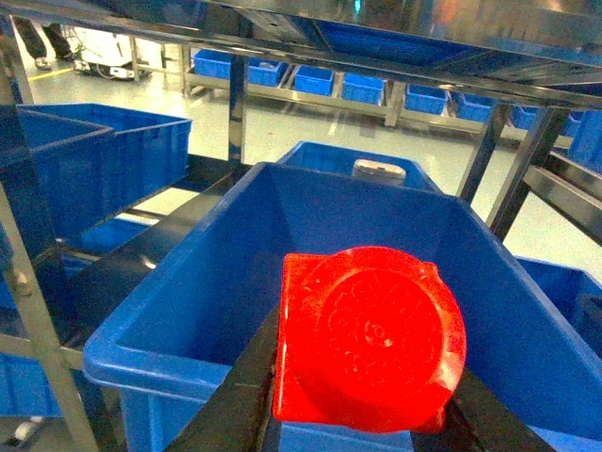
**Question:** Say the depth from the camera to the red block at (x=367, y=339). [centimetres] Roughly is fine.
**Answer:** 6 centimetres

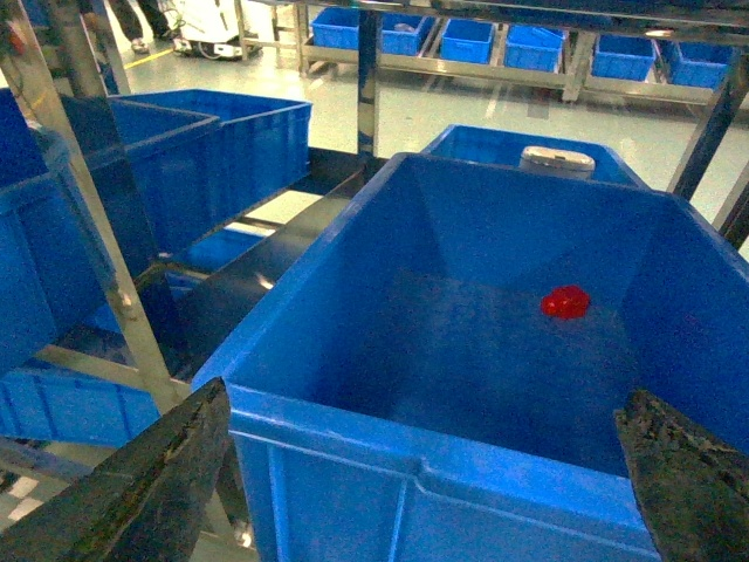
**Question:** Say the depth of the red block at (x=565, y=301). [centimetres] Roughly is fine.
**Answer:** 61 centimetres

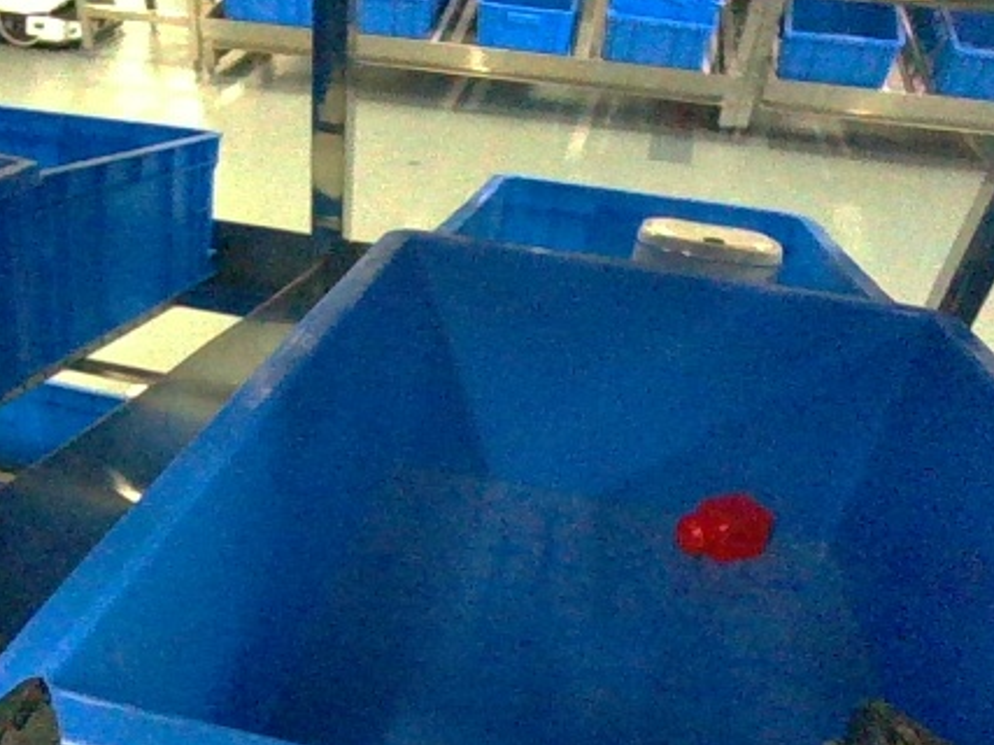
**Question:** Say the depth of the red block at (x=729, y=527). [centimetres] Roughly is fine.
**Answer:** 61 centimetres

